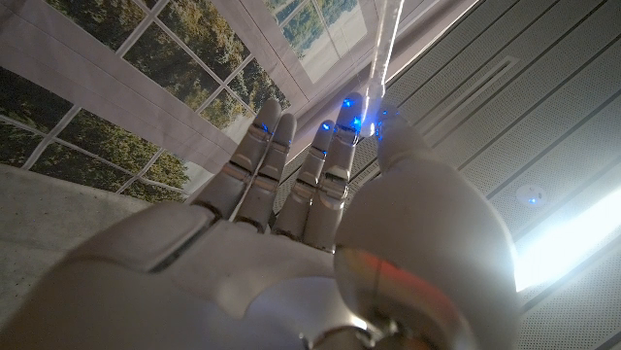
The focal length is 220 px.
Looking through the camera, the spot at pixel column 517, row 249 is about 0.988m away.
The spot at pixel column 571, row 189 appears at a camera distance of 0.980m.
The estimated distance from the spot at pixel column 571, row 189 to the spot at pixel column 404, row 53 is 0.969m.
